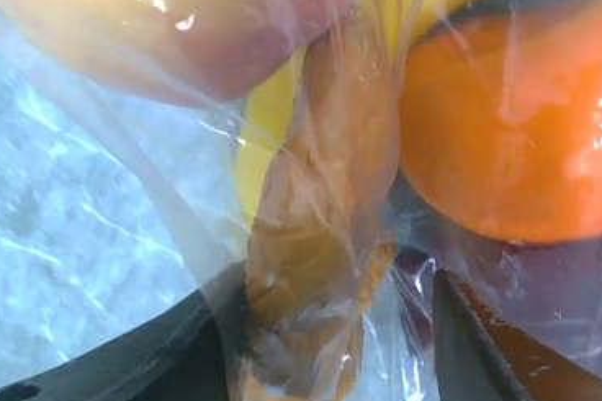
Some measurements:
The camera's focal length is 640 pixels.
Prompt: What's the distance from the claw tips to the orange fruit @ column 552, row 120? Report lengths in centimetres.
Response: 6.6 cm in a straight line.

